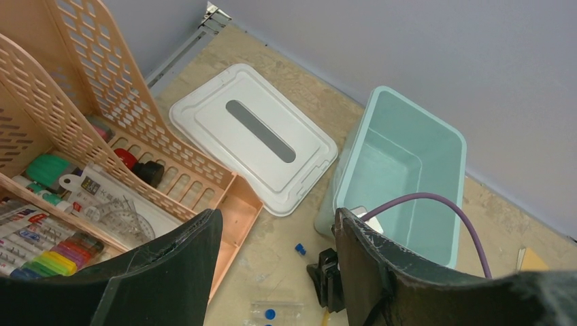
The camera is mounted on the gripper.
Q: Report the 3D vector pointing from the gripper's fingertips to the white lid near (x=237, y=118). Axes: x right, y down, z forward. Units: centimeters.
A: (-9.9, -11.5, 41.1)
